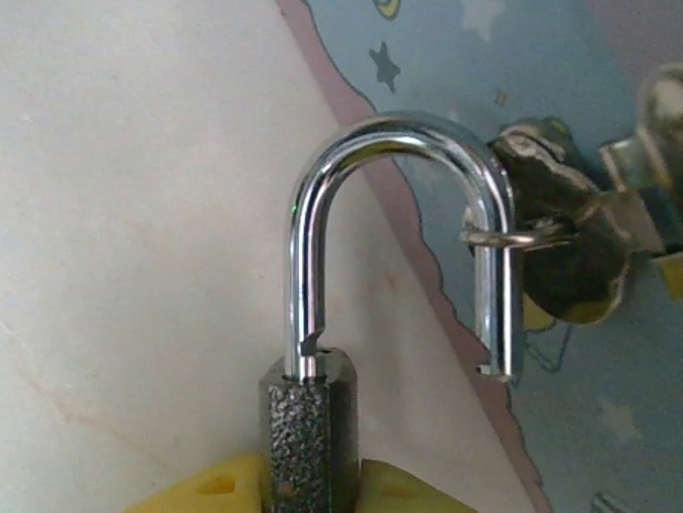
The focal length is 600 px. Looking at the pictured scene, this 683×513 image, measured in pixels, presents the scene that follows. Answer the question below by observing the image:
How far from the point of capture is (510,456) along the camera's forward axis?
0.111 metres

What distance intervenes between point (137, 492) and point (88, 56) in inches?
2.81

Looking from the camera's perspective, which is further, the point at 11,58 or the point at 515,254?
the point at 11,58

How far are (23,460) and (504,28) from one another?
0.300 ft

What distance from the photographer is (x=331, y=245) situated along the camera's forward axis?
0.105m

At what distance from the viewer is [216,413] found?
0.097 m

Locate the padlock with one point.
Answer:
(310, 436)

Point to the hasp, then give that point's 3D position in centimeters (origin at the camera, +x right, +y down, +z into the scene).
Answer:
(580, 222), at (2.7, -0.4, 7.0)

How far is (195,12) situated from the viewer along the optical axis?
101 mm

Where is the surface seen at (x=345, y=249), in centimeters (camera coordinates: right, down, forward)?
(0.1, -0.1, 10.6)

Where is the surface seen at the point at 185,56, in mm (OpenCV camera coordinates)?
(-26, -34, 100)

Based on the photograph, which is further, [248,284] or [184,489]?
[248,284]

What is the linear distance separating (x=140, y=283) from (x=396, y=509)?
53 mm

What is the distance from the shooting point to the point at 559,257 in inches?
2.92

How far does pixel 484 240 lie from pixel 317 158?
0.023m

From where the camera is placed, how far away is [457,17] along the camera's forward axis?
7.6 cm

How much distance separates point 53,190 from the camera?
9.3 centimetres

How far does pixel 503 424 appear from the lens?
0.353ft

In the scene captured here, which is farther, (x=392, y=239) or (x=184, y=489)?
(x=392, y=239)
